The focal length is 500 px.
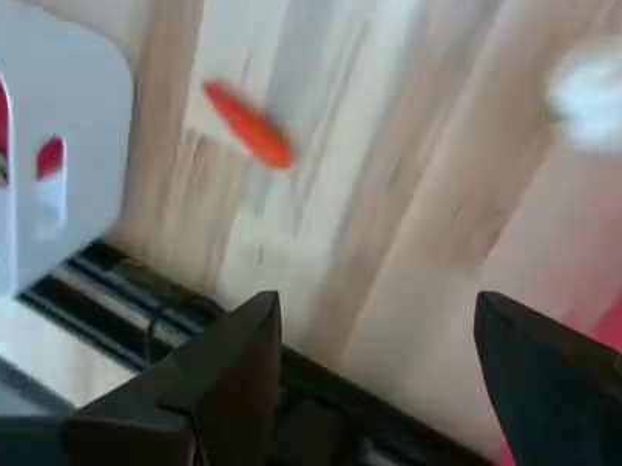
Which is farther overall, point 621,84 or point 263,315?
point 621,84

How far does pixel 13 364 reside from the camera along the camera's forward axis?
44.5 centimetres

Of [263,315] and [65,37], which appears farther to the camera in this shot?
[65,37]

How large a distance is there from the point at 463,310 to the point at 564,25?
5.38 inches

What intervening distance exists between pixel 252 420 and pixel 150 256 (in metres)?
0.264

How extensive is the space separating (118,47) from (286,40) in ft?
0.331

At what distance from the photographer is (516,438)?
87 millimetres

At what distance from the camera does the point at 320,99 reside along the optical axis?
24.0 centimetres

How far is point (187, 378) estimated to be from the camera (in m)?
0.069

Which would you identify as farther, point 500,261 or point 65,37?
point 65,37

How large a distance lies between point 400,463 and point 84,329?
0.740 ft

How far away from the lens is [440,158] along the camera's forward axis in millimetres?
226

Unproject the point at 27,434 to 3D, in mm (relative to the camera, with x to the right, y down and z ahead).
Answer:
(-20, 14, 36)

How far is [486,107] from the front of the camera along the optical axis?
21.0 cm

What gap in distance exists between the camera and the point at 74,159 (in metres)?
0.260

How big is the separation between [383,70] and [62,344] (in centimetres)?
32.7

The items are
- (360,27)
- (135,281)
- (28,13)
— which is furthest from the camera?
(135,281)

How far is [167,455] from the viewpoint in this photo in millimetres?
53

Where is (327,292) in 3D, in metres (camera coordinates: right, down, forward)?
(0.010, 0.033, 0.281)

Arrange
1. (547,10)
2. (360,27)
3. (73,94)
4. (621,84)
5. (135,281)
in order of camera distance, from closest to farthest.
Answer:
(621,84), (547,10), (360,27), (73,94), (135,281)

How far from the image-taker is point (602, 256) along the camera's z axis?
0.212 metres

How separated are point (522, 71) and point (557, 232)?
0.072 meters

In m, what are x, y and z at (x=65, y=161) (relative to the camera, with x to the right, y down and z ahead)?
(-0.123, -0.036, 0.255)
